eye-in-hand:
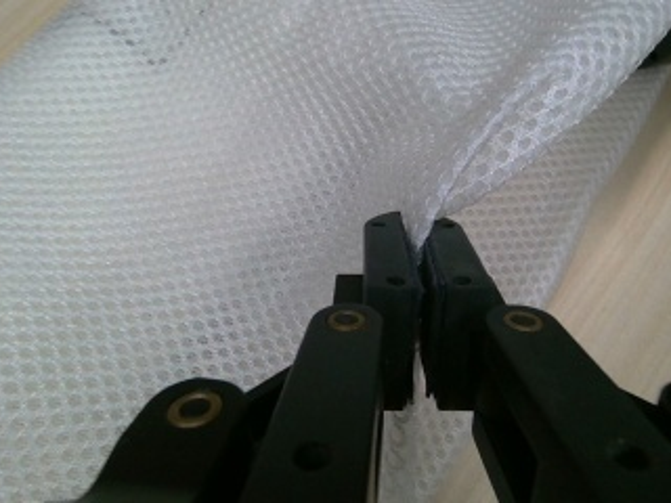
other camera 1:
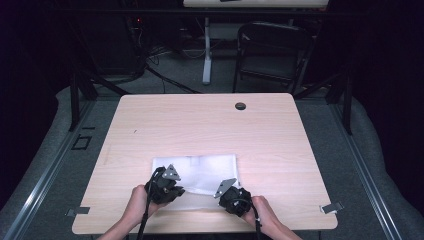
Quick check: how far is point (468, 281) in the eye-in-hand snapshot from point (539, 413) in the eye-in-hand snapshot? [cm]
Approximately 3.1 cm.

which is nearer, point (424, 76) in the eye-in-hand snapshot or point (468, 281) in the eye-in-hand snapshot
The nearer one is point (468, 281) in the eye-in-hand snapshot.

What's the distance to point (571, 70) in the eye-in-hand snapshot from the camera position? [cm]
The camera is 10.2 cm from point (571, 70) in the eye-in-hand snapshot.

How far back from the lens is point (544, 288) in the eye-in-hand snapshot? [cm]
14.3 cm.

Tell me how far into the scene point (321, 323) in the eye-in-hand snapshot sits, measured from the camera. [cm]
That's 7.5 cm.

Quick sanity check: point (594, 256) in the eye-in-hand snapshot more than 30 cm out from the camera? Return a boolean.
False

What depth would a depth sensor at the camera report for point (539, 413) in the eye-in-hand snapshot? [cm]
Somewhere near 5.5 cm.

